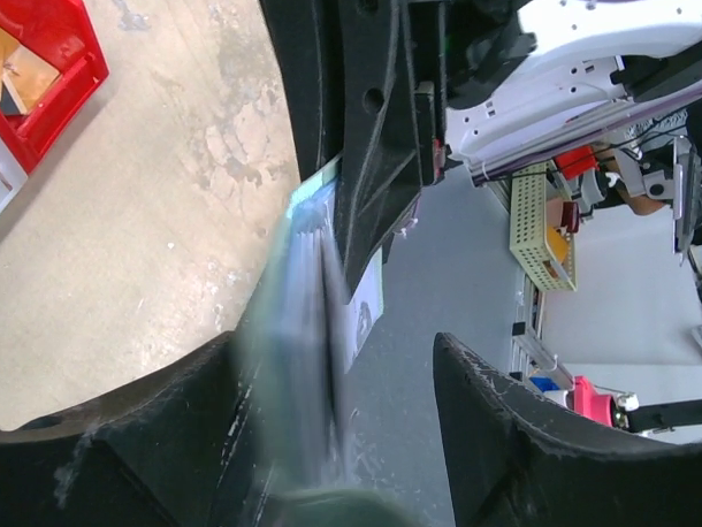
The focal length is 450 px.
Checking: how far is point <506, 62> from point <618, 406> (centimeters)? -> Somewhere around 94.3 centimeters.
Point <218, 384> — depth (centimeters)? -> 12.2 centimeters.
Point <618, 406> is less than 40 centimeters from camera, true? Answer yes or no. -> no
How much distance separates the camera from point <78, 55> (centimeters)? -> It's roughly 36.1 centimeters from the lens.
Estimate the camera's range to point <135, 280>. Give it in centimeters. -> The depth is 39.1 centimeters.
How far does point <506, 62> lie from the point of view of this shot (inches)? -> Somewhere near 11.6 inches.
